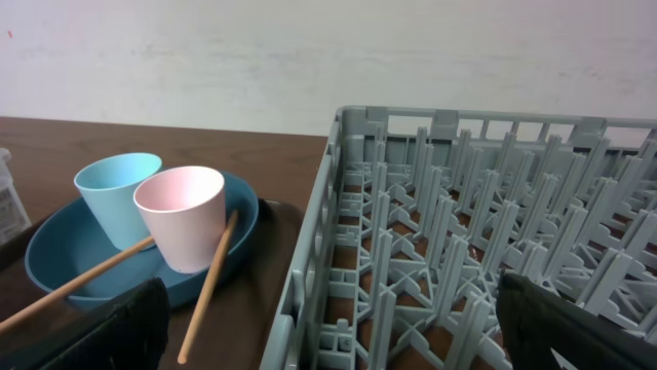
In the depth comparison of the spot at pixel (x=383, y=95) and the spot at pixel (x=506, y=222), the closer one is the spot at pixel (x=506, y=222).
In camera coordinates, the spot at pixel (x=325, y=289) has a depth of 28.6 centimeters.
The distance between the lens and the spot at pixel (x=288, y=317) is 17.0 centimeters.
Between the spot at pixel (x=578, y=135) and the spot at pixel (x=571, y=259), the lens is nearest to the spot at pixel (x=571, y=259).
